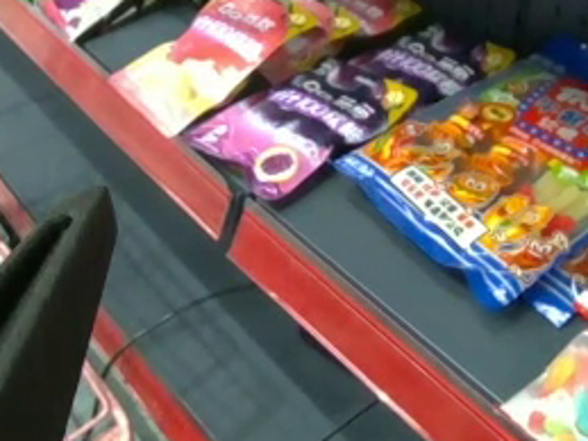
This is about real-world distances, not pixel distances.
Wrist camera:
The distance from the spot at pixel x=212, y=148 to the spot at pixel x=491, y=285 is 24.7 cm.
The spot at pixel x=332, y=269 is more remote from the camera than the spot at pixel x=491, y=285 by 6.7 cm.
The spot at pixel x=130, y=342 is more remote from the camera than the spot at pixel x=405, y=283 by 51.1 cm.
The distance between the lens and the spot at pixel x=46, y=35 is 75.1 cm.
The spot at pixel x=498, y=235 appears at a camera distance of 44.1 cm.
